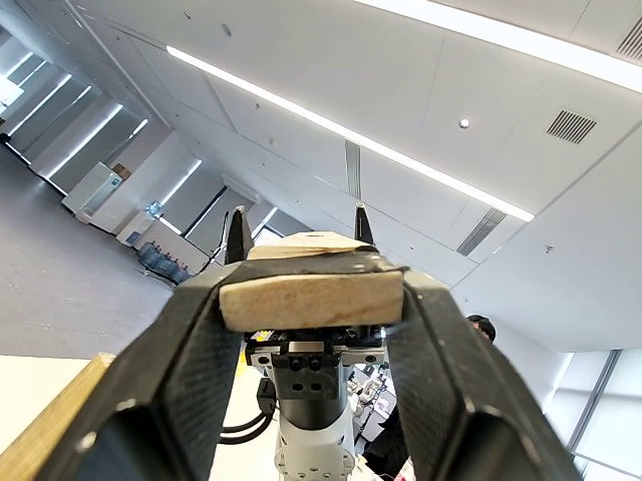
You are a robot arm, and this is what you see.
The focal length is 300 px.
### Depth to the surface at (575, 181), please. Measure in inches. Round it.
About 70 inches

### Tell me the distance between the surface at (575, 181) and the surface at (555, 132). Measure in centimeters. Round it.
About 37 centimeters

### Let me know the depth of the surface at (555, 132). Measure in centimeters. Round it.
About 163 centimeters

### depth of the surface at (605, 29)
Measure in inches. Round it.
About 46 inches

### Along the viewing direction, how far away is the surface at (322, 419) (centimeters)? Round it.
About 20 centimeters

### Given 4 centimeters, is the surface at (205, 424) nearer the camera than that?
No

